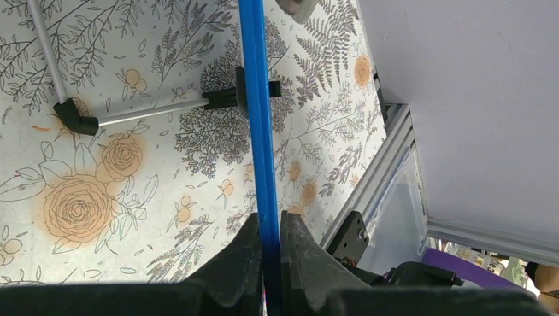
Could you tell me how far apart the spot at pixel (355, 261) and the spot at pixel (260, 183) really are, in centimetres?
Best guess: 42 centimetres.
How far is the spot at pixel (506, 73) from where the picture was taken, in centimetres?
I'd say 48 centimetres.
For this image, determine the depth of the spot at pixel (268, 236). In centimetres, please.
10 centimetres.
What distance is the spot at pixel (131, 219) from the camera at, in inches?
Roughly 10 inches from the viewpoint.
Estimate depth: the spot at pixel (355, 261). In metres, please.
Roughly 0.49 metres.
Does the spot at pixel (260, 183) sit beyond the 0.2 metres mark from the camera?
No
